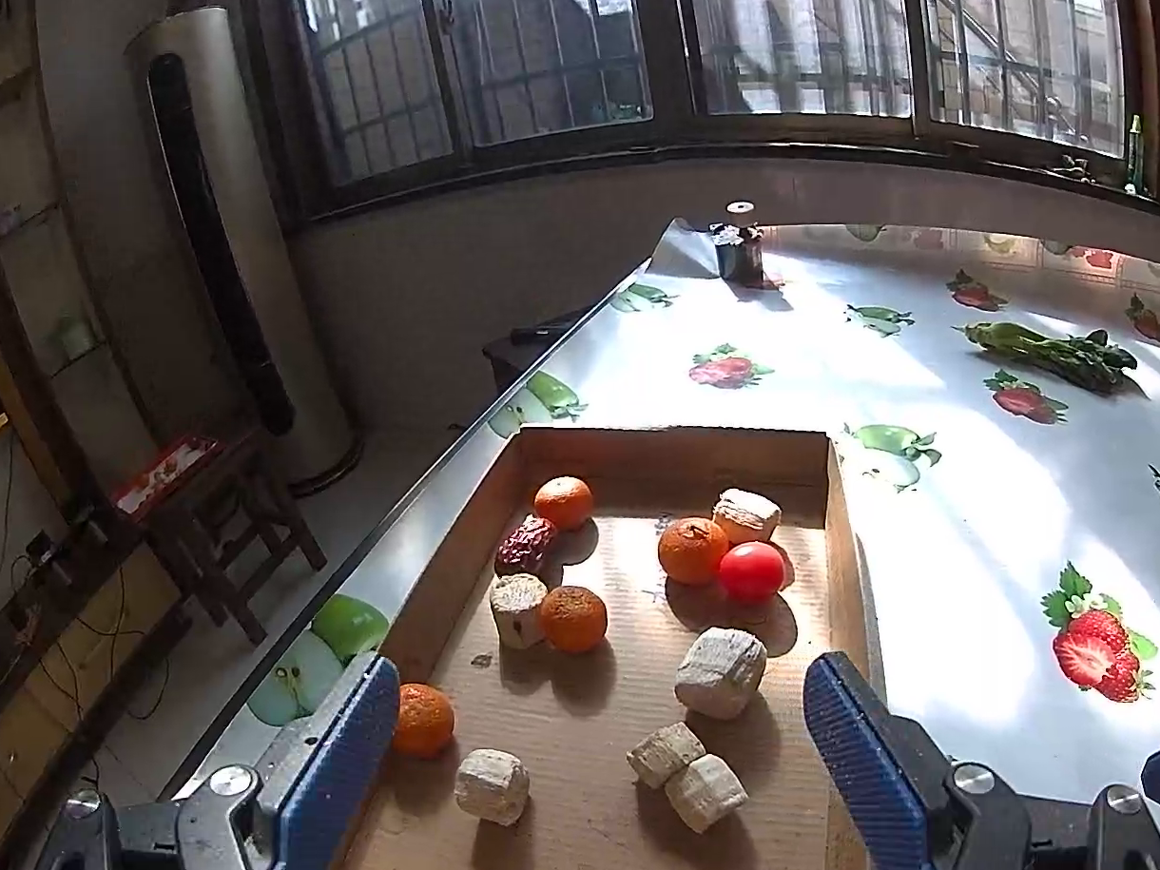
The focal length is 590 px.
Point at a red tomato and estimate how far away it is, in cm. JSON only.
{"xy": [751, 571], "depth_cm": 26.9}
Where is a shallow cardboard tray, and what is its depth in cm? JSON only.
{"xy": [844, 581], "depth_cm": 25.8}
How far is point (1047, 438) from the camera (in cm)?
34.6
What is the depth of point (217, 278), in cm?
139.1
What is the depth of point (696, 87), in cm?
119.2
